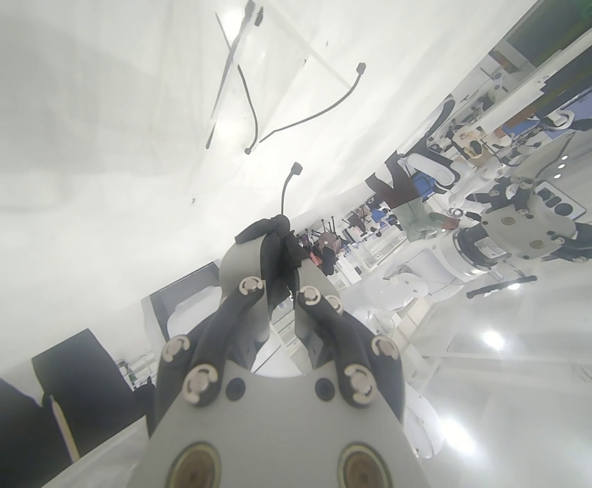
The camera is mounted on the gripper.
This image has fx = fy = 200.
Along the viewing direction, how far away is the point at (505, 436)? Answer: 371.1 centimeters
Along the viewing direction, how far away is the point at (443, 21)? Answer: 20.8 centimeters
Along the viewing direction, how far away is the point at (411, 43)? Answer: 20.7 centimeters
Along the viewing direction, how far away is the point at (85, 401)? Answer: 58.6 centimeters
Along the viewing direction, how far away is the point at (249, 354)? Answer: 8.7 centimeters
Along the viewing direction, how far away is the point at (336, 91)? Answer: 20.0 centimeters
